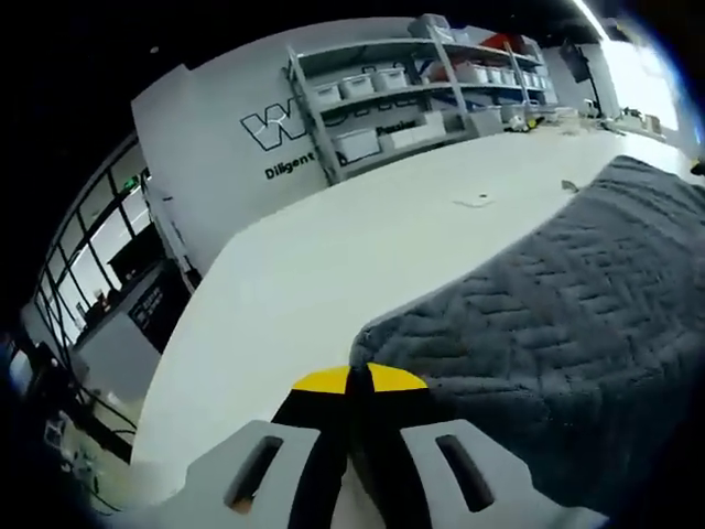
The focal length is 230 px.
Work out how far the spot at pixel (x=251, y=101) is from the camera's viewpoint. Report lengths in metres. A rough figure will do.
Maybe 1.80 metres.
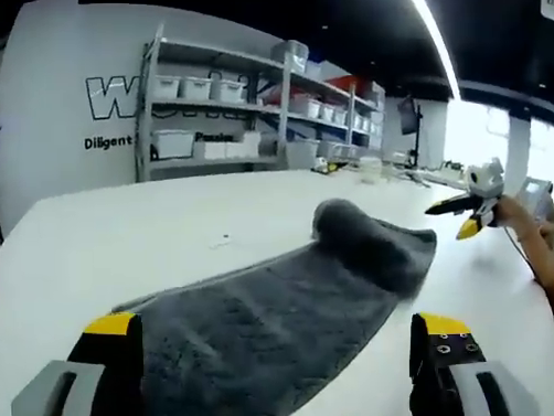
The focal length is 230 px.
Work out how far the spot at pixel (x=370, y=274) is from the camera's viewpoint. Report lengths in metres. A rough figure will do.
Maybe 0.28 metres.
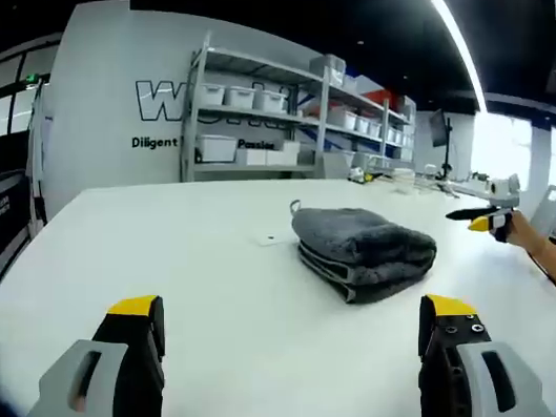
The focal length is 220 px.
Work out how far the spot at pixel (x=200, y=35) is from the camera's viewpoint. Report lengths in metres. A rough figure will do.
Maybe 1.97 metres.
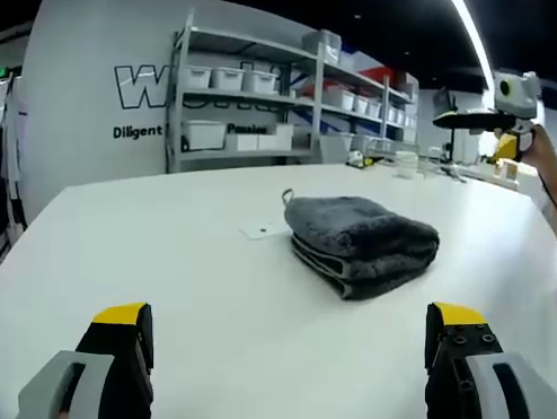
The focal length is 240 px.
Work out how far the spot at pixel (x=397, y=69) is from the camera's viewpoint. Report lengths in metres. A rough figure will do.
Maybe 4.21 metres.
